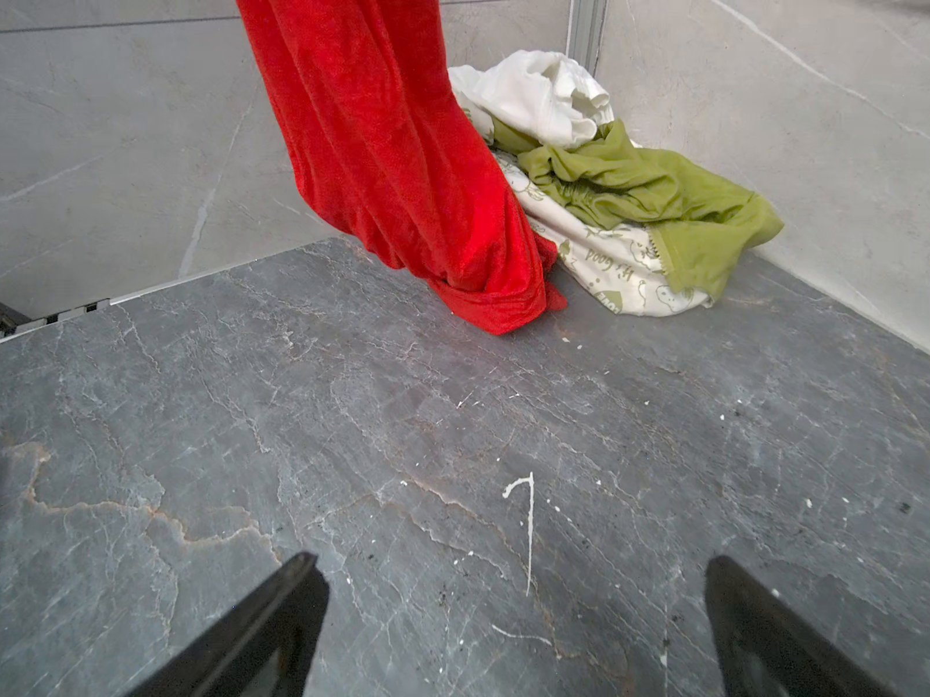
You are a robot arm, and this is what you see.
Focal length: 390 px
In the photo, is the olive-green cloth at (614,182) further right or further left than the red cloth at (396,172)? Return JSON.
Answer: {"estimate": "right"}
As seen in the frame, should the scratch at (528,477) be carried up or down to reach the red cloth at (396,172)? Return JSON.
Answer: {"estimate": "up"}
Judging by the image, which way, down or up, should the olive-green cloth at (614,182) go to reach the scratch at (528,477)? Return JSON.
Answer: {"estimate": "down"}
